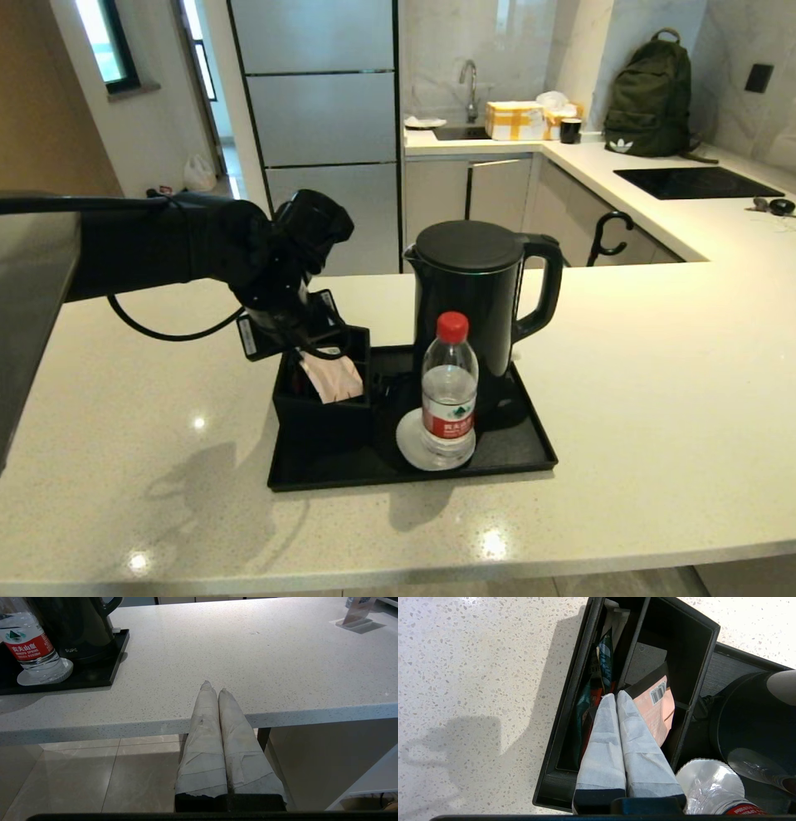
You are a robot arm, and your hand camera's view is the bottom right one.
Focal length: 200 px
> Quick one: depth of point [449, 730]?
Point [449, 730] sits about 9.2 in away.
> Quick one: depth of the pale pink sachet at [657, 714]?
The pale pink sachet at [657, 714] sits about 6.7 in away.
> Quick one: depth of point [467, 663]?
Point [467, 663] sits about 9.1 in away.
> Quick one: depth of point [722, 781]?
Point [722, 781] sits about 9.7 in away.
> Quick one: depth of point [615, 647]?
Point [615, 647] sits about 7.0 in away.
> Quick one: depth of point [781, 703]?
Point [781, 703] sits about 10.1 in away.
